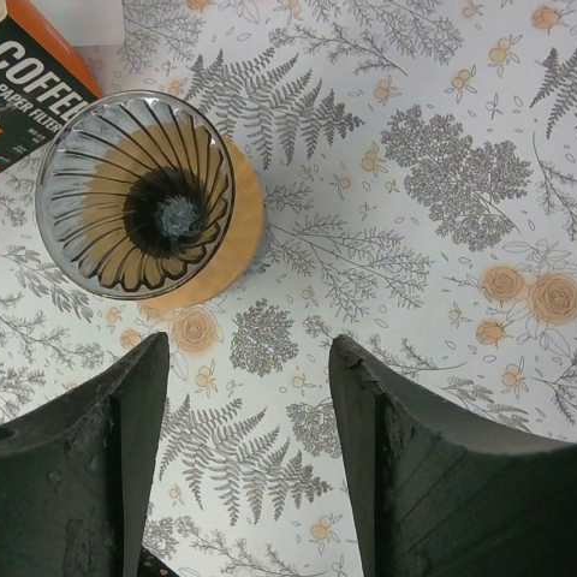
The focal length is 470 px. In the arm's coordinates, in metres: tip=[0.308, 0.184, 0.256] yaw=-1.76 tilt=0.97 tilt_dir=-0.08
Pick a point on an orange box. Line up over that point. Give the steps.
Orange box: at (6, 93)
Where the gripper would land: (294, 334)
Gap right in the picture ~ -0.209 m
Gap up in the picture ~ 0.183 m
Picture right, in the arm's axes = (cos(yaw), sin(yaw)) = (cos(-1.76), sin(-1.76)) = (-0.188, -0.982)
Picture up, in the arm's axes = (-sin(yaw), cos(yaw)) = (0.982, -0.188)
Move = gap right * picture right + gap up * picture up = -0.209 * (-0.188, -0.982) + 0.183 * (0.982, -0.188) = (0.219, 0.171) m
Goal = tip + move = (0.308, 0.184) + (0.219, 0.171) = (0.527, 0.355) m
Length of the move = sqrt(0.219**2 + 0.171**2) = 0.278 m
Lined up before moving (within 0.02 m)? 0.278 >= 0.02, so no
